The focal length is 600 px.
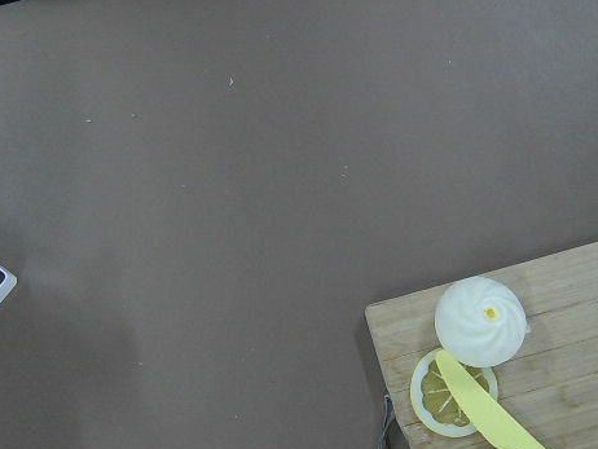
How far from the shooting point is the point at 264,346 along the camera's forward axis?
1.415 feet

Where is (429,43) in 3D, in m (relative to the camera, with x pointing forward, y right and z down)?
(0.502, 0.109, -0.151)

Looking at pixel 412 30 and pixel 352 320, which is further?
pixel 412 30

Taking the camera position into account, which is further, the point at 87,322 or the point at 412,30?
the point at 412,30

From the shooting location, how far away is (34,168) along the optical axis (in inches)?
19.35

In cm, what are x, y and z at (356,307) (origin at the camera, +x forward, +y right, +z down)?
(43.5, 4.2, 6.0)

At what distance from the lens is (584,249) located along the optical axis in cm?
42.2

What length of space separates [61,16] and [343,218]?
30.7 centimetres

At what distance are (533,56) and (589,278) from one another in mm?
194

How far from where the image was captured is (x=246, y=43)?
1.690 ft

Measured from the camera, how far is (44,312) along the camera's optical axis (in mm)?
452

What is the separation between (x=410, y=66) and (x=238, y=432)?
0.316 m

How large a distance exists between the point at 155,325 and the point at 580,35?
16.26 inches

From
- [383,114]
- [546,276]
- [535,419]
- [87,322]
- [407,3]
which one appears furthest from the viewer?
[407,3]

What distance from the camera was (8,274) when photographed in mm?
453

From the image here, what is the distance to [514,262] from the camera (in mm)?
437

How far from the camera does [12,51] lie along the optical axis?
529 millimetres

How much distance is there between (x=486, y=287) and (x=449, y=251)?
64 mm

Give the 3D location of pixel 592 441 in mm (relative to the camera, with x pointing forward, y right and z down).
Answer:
(379, 191, 142)

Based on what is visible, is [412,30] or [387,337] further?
[412,30]

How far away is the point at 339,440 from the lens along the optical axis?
0.406 m

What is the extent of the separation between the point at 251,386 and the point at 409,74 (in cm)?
27.7

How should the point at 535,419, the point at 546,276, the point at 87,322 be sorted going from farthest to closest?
the point at 87,322
the point at 546,276
the point at 535,419
